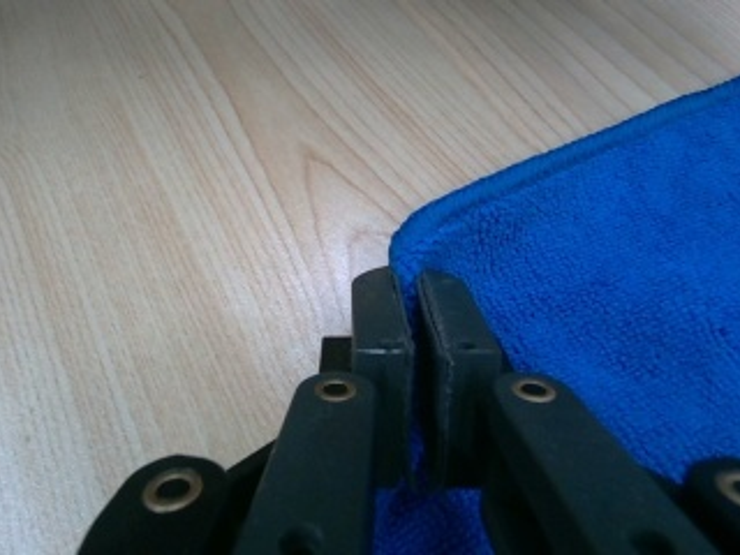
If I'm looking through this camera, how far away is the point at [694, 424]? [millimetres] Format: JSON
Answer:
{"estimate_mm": 92}
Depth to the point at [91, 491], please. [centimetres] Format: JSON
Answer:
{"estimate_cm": 10.0}
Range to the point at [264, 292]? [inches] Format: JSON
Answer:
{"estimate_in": 4.8}
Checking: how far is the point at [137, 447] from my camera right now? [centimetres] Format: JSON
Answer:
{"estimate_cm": 10.4}
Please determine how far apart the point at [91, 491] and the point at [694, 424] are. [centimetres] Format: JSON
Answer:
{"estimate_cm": 11.8}
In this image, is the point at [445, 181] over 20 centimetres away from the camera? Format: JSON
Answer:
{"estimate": false}
